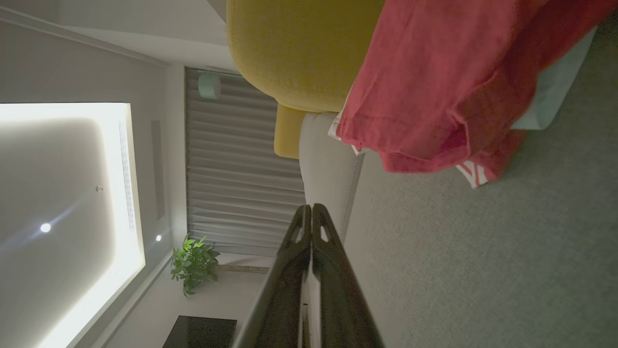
Between point (118, 258) and point (166, 274), the one that lies farther from the camera is point (166, 274).
The scene depth at point (382, 33) is 0.2 m.
Seen from the camera, point (184, 268) lies at a depth of 3.4 m.
Relative to the camera, point (227, 110) sits at a depth of 3.6 m.
Seen from the camera, point (167, 13) lies at a depth of 1.5 m.
